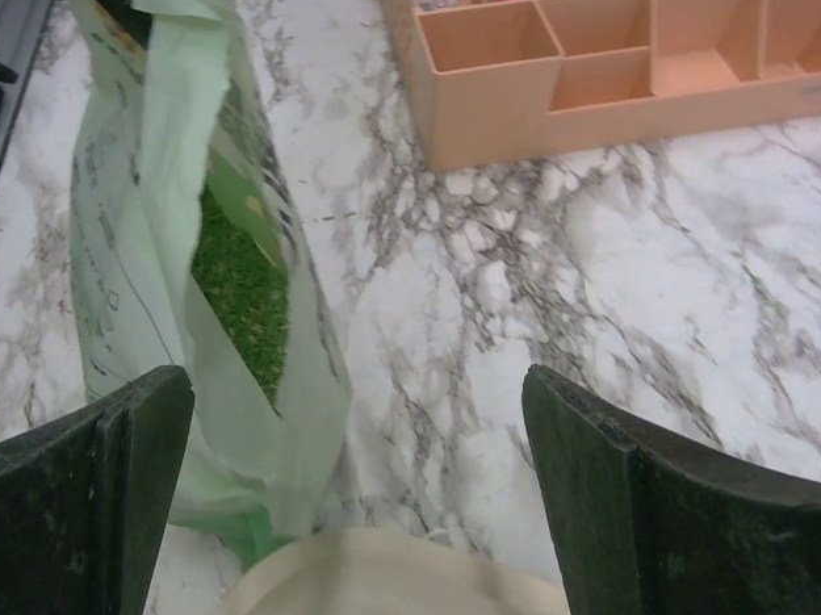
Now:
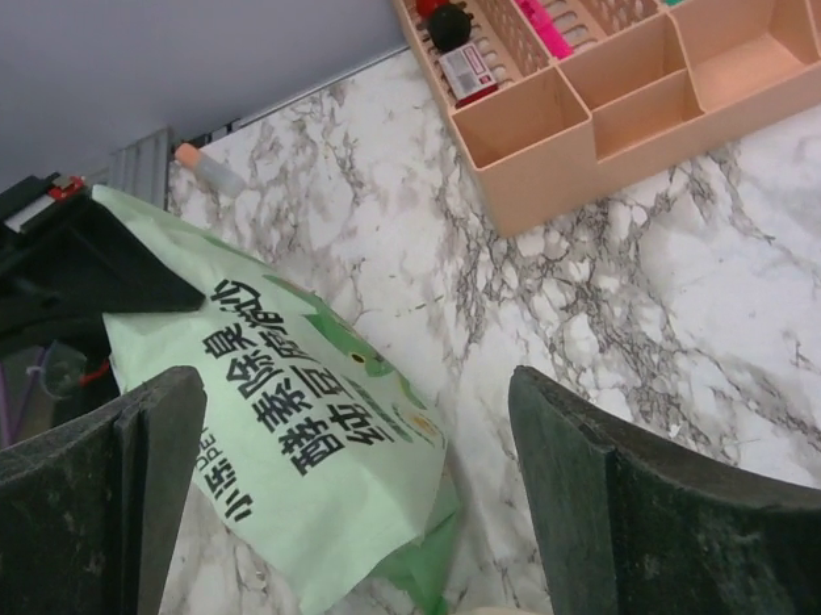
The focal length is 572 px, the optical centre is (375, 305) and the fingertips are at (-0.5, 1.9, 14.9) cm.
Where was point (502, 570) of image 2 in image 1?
[367, 509]
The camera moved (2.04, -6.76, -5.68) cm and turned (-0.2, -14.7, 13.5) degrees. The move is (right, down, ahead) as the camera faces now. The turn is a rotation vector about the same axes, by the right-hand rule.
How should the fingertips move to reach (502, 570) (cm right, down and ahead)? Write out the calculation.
In image 1: (367, 509)
Lens distortion: small
With the camera's turn undone = (367, 509) rotated by (0.2, 14.7, -13.5) degrees = (566, 493)
Shift in y = 493 − 570 = -77 px
Pixels from centre = 493 − 305 = 188 px
Depth = (focal length × move down − pixels from centre × move ahead) / shift = (572 × (-6.76) − 188 × (-5.68)) / (-77) = (-3866.72 − (-1067.84)) / (-77) = -2798.88 / (-77) = 36.3 cm
Right of the camera ≈ 8.2 cm
Down from the camera ≈ 17.0 cm
From the fingertips = (right, down, depth) − fingertips = (8.2, 17.0, 36.3) − (-0.5, 1.9, 14.9) = (8.7, 15.1, 21.4) cm
Between the fingers? no
